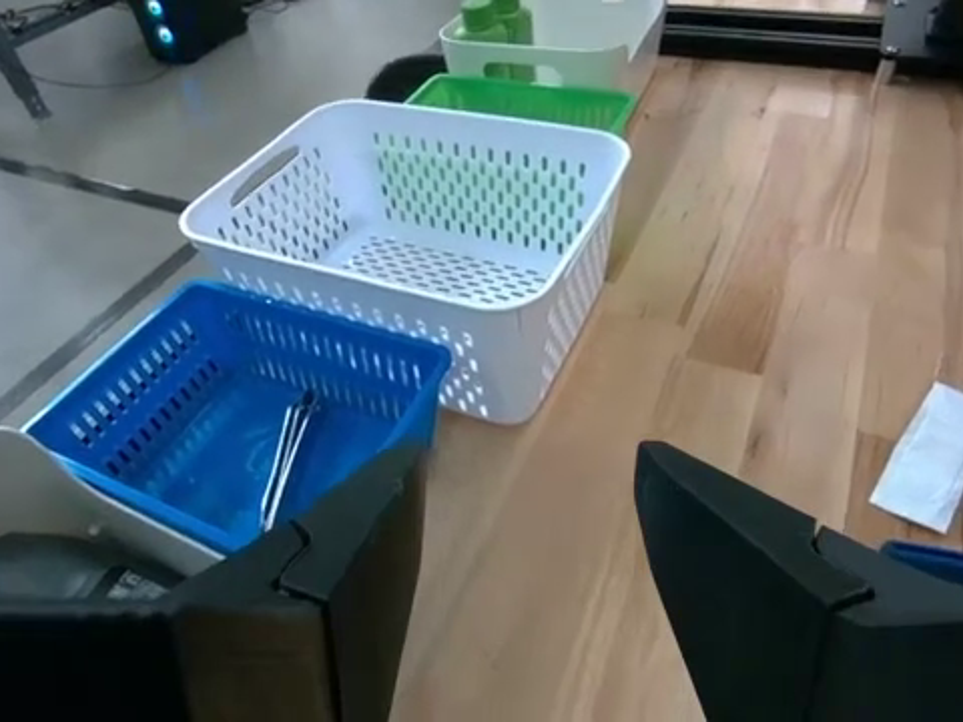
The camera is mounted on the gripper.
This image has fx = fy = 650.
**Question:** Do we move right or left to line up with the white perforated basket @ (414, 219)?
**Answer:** left

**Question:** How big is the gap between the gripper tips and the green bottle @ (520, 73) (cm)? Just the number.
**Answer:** 41.2

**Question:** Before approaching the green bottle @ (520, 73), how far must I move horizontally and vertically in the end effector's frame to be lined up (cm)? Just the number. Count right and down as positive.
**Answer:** (1.9, -9.4)

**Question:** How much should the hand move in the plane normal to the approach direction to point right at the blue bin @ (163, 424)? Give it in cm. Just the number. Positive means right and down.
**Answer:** (-16.7, 8.2)

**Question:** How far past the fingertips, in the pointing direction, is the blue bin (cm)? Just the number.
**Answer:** 19.6

